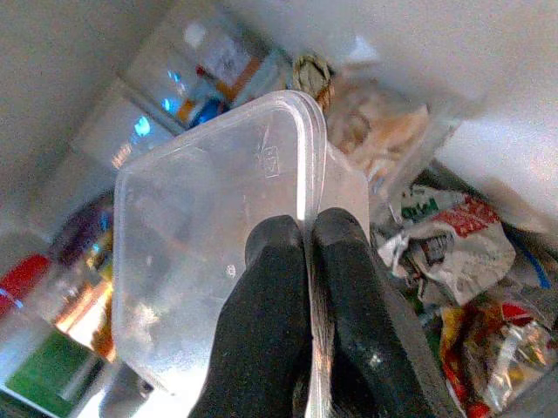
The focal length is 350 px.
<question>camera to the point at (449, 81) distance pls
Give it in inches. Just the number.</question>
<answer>8.2</answer>
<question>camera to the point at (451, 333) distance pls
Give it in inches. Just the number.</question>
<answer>13.6</answer>
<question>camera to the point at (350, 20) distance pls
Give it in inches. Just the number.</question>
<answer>9.5</answer>
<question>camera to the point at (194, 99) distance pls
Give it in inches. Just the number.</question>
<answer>18.5</answer>
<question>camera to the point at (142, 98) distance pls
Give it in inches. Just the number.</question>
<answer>19.2</answer>
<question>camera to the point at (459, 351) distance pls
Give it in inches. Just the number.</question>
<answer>13.6</answer>
